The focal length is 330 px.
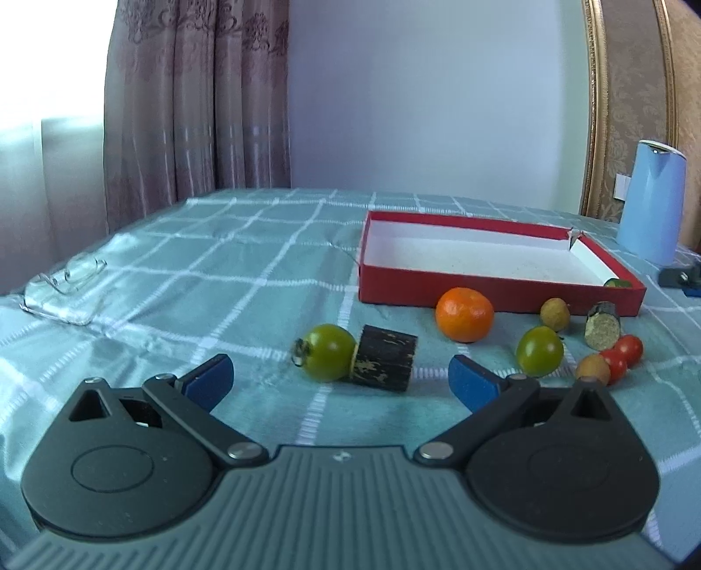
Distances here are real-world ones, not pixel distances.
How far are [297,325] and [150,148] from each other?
859 mm

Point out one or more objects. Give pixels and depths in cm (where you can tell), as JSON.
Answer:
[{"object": "shallow red box", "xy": [438, 294]}, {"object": "orange mandarin", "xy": [465, 314], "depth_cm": 21.4}]

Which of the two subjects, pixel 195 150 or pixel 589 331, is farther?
pixel 195 150

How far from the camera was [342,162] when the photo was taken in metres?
1.281

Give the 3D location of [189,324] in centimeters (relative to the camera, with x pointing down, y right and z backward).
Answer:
(3.5, -11.8, -23.4)

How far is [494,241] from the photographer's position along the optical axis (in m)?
0.409

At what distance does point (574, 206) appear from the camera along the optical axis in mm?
971

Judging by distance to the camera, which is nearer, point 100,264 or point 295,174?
point 100,264

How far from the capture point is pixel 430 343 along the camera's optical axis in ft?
0.732

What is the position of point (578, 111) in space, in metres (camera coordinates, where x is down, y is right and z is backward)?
(-0.599, 0.848, -0.828)

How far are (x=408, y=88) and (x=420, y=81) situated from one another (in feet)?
0.188

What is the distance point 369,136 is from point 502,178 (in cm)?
53.7

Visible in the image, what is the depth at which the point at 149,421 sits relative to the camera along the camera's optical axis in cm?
8.2

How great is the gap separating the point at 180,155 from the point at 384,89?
2.557 ft

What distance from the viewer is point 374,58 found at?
105.5cm

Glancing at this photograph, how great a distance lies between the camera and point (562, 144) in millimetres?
907

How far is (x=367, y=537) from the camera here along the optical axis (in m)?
0.039
